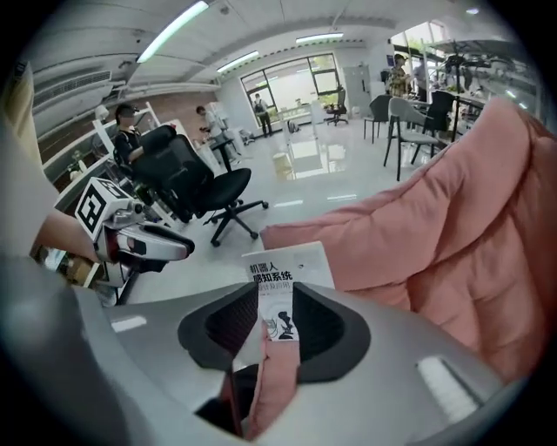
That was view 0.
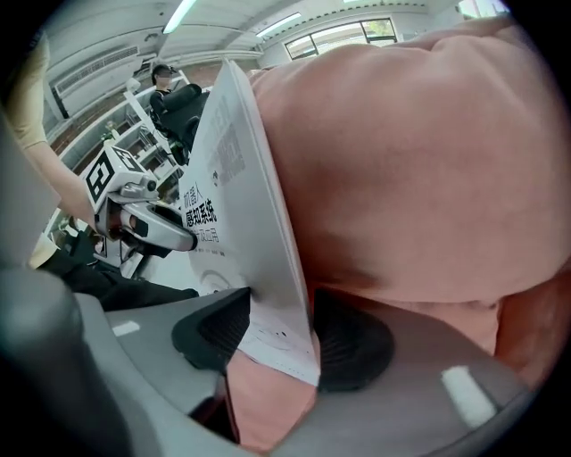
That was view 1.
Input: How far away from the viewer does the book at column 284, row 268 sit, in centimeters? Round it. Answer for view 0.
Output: 27cm
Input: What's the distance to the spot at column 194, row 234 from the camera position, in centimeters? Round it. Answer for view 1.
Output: 16cm
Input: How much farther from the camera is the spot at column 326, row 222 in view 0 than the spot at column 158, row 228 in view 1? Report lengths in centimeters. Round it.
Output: 14cm
